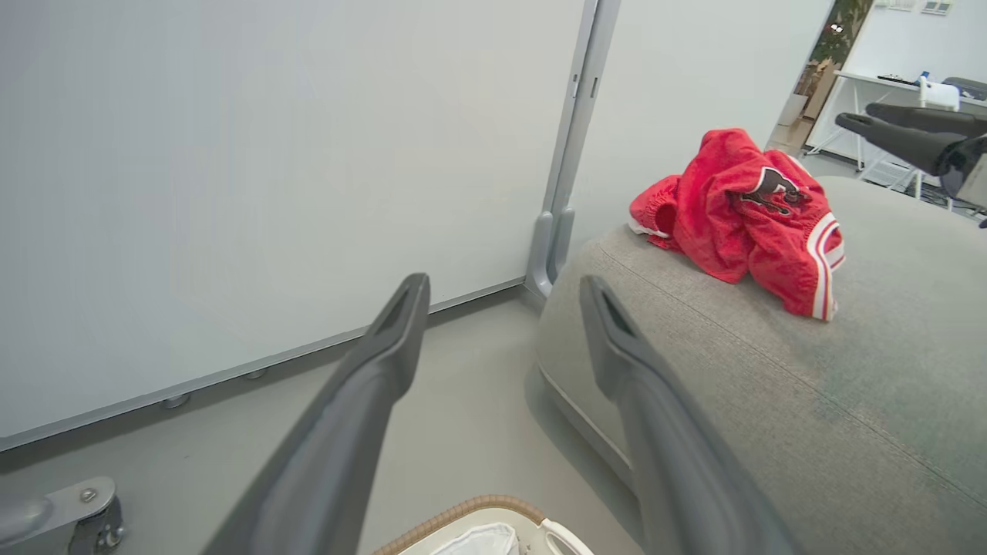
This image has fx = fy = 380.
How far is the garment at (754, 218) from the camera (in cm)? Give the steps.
Real size ~ 15.0 cm
Edges: (721, 279), (788, 156)
Size in pixels = sqrt((788 - 721)**2 + (279 - 156)**2) = 140 px
Depth = focal length * real size / size in pixels = 380 * 15.0 / 140 = 40.7 cm
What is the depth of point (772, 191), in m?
0.379
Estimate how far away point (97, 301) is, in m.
0.409
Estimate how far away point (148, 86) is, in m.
0.349
